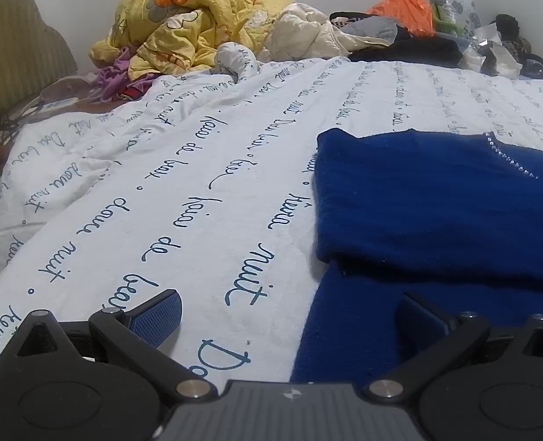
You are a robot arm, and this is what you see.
i need the depth for pixel (119, 334)
No need to be exact.
Roughly 81 millimeters.
Of the white bed cover at pixel (190, 194) and the blue sweater at pixel (471, 221), which sits deeper in the scene?
The white bed cover.
Distance, pixel (111, 135) to the white bed cover at pixel (190, 194)? No need to be exact.
Roughly 210 millimeters.
Give the 3D distance separating pixel (204, 17) and pixel (261, 332). No need to be exact.
Roughly 784 millimeters.
am i right that pixel (384, 179) is further from camera than pixel (416, 350)
Yes.
In this picture, how far from the camera is pixel (111, 135)? No need to be exact.
Roughly 373 millimeters.
How far away does pixel (505, 241) sit from the point where this was shot? No need to be exact.
Roughly 152 millimeters.
Identify whichever of pixel (204, 17) and pixel (261, 332) lies farther from the camera.
Pixel (204, 17).
